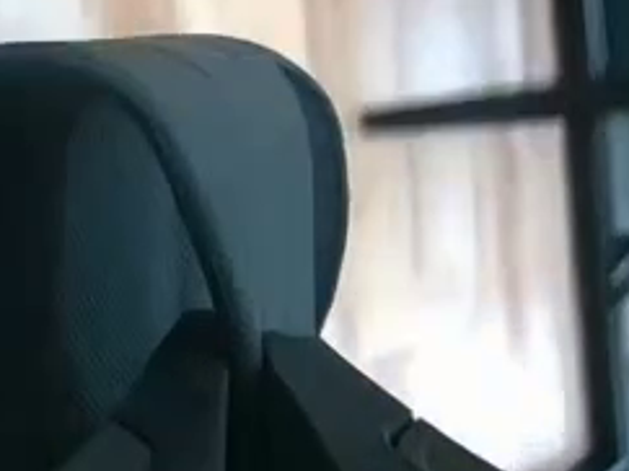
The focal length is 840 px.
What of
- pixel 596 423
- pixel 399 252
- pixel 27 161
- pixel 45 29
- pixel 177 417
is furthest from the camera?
pixel 596 423

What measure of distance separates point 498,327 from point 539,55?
0.17 meters

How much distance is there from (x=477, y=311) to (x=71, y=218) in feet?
1.17

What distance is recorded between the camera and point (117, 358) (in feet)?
0.45

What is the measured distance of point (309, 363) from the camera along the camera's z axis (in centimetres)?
9.0

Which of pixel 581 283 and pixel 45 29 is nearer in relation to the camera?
pixel 45 29

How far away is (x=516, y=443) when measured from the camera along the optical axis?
1.628ft

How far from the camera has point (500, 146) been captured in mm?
492

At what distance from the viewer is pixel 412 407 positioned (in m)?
0.42

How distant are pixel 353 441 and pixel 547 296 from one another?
48.0 centimetres

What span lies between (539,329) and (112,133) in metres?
0.43

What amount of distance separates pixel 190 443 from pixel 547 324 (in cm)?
48.6

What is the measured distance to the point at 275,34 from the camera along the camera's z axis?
34.0cm

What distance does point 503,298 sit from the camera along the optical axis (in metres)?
0.49

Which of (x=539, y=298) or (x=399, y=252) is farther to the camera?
(x=539, y=298)

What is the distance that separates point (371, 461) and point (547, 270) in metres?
0.48

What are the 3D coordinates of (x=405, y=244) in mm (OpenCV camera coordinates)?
(41, 4, 413)

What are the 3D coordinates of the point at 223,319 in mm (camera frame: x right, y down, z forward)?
(-11, 10, 98)

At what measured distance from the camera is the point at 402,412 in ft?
0.26

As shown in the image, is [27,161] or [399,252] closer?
[27,161]

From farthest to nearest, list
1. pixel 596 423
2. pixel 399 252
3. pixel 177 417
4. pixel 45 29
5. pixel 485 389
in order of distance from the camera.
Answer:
pixel 596 423, pixel 485 389, pixel 399 252, pixel 45 29, pixel 177 417

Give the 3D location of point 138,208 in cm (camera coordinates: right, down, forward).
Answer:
(-2.9, -0.4, 13.5)

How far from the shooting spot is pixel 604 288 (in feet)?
1.84
